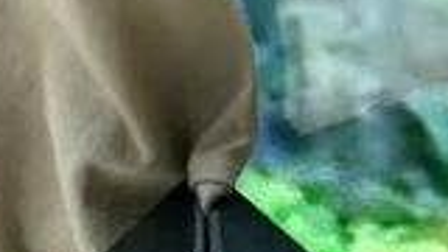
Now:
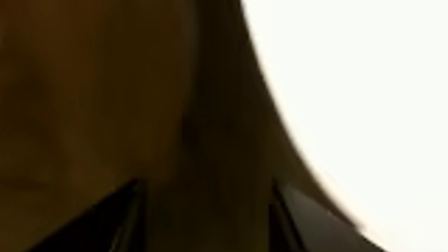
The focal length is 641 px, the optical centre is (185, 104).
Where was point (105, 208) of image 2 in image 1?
on the gripper
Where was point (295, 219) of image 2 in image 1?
on the gripper
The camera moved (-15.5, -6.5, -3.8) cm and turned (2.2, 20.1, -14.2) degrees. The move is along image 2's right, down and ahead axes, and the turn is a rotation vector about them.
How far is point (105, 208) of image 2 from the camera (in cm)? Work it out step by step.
Match in image 1: it moves with the camera, so can't triangulate
Depth ≈ 14.0 cm
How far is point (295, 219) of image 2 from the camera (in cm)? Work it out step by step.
Match in image 1: it moves with the camera, so can't triangulate
Depth ≈ 14.0 cm
